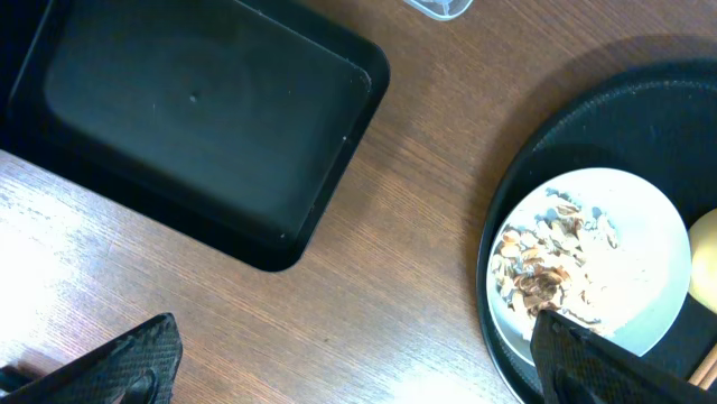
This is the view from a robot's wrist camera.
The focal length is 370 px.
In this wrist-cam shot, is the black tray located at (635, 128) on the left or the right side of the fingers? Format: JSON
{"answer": "right"}
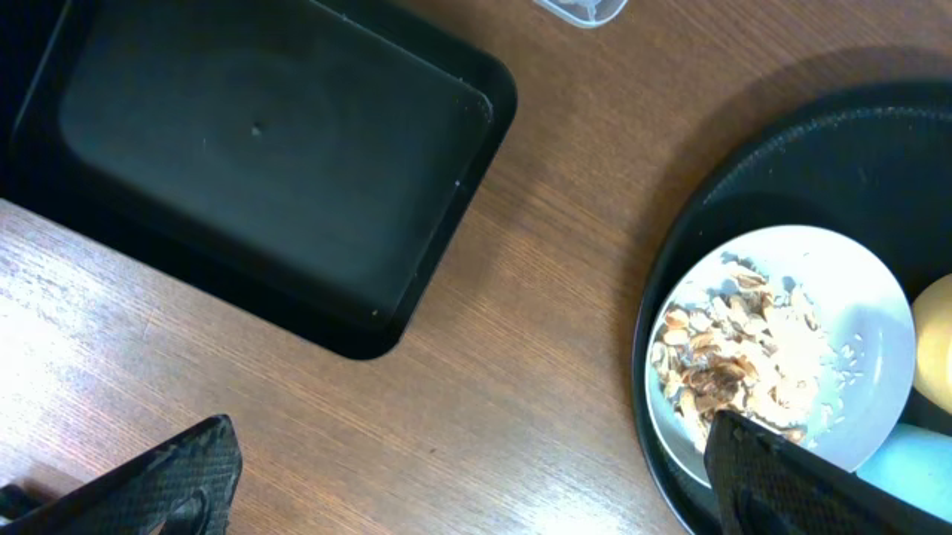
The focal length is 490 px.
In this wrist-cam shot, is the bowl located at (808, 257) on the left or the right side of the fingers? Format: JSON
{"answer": "right"}
